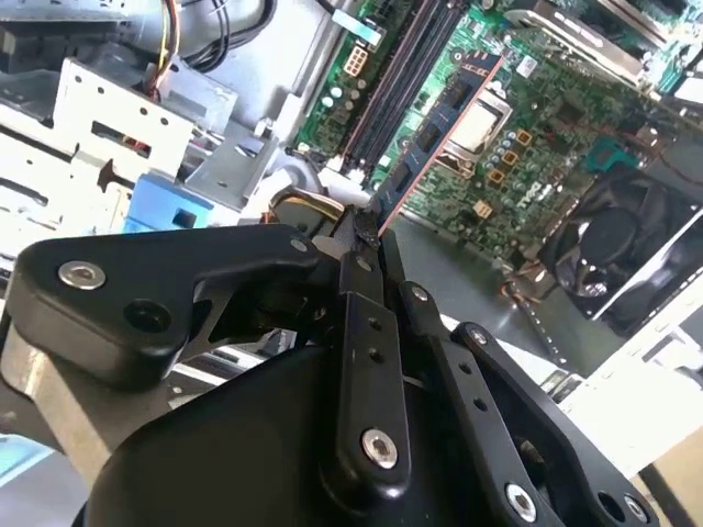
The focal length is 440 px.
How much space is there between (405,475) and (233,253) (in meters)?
0.057

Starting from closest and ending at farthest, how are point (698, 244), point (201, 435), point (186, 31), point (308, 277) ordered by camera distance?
1. point (201, 435)
2. point (308, 277)
3. point (698, 244)
4. point (186, 31)

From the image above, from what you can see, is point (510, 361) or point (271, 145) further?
point (271, 145)

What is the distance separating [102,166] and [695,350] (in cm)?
60.3

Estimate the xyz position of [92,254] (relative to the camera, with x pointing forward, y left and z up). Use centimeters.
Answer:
(7.5, 4.5, 0.1)

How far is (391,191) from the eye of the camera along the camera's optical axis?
6.26 inches

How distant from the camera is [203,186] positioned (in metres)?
0.238

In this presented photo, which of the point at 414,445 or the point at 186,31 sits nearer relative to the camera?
the point at 414,445

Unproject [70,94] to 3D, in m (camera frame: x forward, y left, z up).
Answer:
(0.202, 0.132, 0.079)

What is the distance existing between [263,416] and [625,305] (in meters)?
0.281

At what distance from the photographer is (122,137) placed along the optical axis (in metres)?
0.216

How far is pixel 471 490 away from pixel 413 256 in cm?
26.8

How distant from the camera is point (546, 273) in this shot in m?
0.372

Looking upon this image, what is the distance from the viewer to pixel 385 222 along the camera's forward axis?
153 millimetres

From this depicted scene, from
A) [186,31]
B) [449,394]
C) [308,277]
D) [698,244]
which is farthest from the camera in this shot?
[186,31]

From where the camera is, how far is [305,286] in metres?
0.109

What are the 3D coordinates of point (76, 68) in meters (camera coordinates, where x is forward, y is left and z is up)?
(0.197, 0.126, 0.089)

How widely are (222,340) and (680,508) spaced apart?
184.8cm

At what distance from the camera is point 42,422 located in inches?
2.80

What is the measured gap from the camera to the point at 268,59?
344 mm

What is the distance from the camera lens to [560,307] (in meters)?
0.339

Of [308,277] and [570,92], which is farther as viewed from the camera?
[570,92]

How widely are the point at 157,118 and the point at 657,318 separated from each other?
0.988 ft
